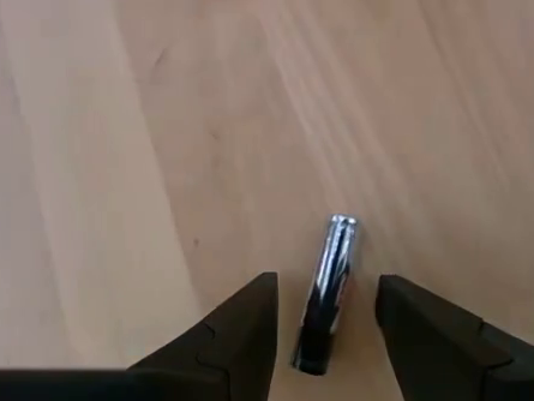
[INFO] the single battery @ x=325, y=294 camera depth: 3.8 in
